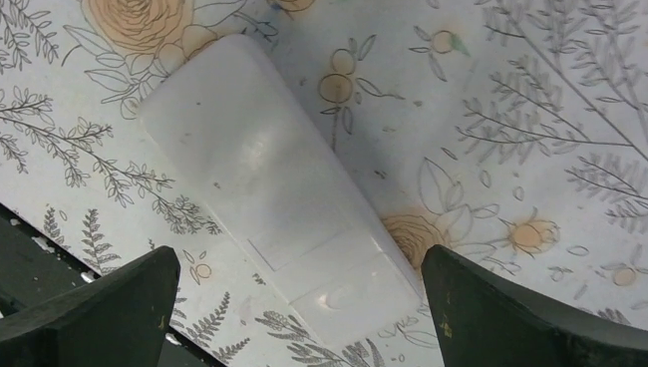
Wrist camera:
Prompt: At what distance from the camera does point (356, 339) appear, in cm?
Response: 19.0 centimeters

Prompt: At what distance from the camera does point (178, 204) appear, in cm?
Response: 18.6 centimeters

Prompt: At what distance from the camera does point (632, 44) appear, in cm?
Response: 16.0 centimeters

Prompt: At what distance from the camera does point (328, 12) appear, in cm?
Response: 15.7 centimeters

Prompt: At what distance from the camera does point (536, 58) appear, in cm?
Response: 16.2 centimeters

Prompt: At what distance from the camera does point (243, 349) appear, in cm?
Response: 21.3 centimeters

